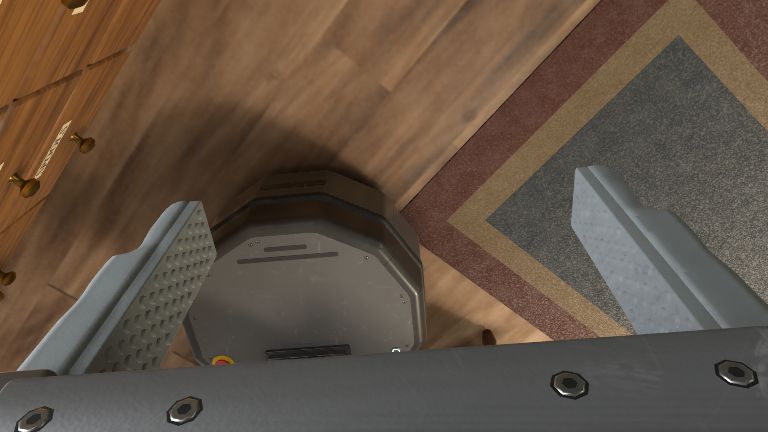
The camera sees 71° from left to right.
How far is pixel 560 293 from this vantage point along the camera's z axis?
4.523ft

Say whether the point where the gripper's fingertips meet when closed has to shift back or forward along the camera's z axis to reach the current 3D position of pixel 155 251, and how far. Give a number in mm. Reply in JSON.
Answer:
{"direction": "back", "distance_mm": 27}

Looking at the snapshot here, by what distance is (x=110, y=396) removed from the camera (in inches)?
2.94

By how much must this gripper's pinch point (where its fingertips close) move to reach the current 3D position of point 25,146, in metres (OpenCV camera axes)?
(-0.434, -0.083, 0.483)

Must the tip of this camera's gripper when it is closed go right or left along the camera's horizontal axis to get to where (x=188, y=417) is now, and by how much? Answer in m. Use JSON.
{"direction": "left", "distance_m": 0.027}

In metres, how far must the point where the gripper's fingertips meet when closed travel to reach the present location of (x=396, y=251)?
0.896

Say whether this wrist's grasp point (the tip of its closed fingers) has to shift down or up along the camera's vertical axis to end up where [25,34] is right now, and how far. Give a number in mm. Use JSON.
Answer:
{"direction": "up", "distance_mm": 155}

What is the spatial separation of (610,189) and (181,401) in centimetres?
11.5

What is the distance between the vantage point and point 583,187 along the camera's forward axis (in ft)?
0.487

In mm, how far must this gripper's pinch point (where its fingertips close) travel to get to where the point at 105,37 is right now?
635

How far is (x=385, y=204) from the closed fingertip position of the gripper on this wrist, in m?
1.003

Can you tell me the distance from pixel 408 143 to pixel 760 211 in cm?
85.0

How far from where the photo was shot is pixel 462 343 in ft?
4.814

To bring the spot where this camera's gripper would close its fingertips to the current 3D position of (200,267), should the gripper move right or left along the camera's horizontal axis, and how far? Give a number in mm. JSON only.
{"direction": "left", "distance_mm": 55}

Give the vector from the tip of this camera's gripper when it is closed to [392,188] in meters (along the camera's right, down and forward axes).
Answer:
(0.018, -0.063, 1.079)

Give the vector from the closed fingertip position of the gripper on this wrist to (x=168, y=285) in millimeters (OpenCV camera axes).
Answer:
(-56, 19, -28)

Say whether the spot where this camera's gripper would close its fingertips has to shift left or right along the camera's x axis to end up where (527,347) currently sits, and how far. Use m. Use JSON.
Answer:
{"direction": "right", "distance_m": 0.019}

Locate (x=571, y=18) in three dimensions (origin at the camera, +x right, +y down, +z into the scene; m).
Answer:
(0.372, -0.392, 1.063)

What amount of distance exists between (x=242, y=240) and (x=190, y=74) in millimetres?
384

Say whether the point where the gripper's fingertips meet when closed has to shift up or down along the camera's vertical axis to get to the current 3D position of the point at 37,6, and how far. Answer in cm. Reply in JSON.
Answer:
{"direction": "up", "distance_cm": 17.4}
